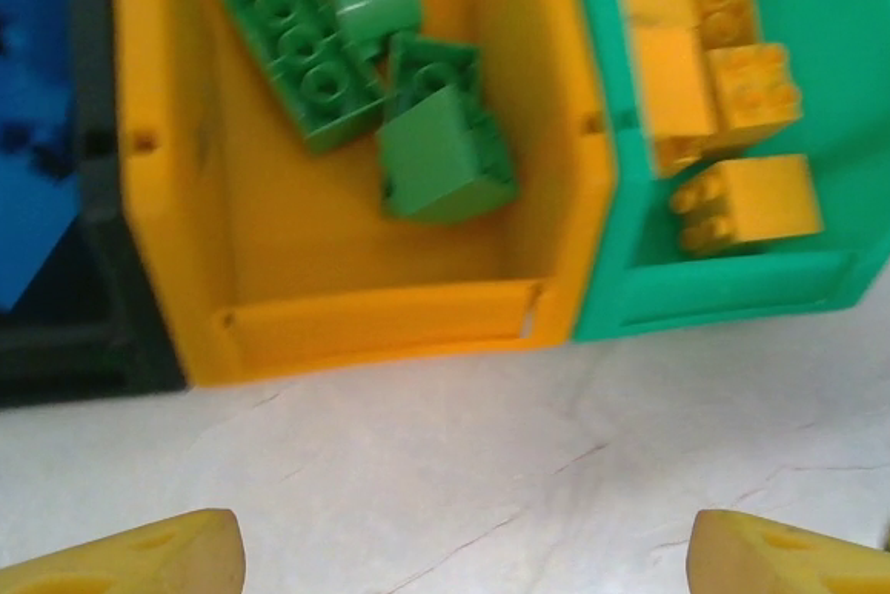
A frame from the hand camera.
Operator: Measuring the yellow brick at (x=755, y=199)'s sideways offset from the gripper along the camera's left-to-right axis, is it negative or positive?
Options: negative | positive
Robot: positive
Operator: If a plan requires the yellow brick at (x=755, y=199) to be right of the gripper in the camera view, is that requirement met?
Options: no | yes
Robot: yes
